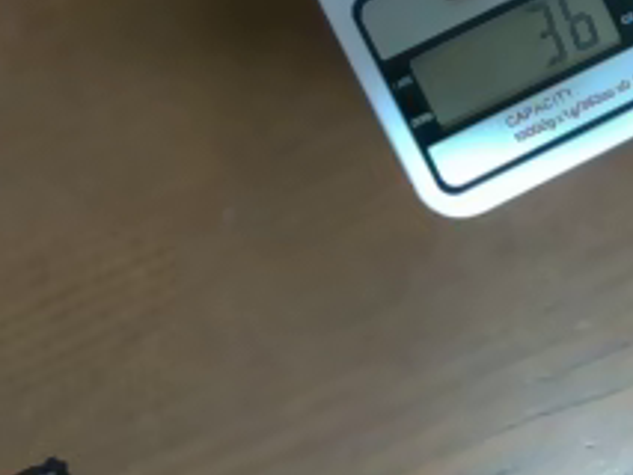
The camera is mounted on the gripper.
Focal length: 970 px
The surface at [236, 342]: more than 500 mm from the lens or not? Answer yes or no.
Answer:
No.
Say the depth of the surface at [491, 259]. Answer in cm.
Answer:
Roughly 25.9 cm.
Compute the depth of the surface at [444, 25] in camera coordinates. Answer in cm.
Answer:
Roughly 24.2 cm.
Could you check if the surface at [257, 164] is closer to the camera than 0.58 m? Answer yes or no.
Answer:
Yes.
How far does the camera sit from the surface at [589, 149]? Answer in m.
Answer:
Roughly 0.240 m.
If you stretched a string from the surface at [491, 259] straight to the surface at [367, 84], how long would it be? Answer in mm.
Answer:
Roughly 57 mm.
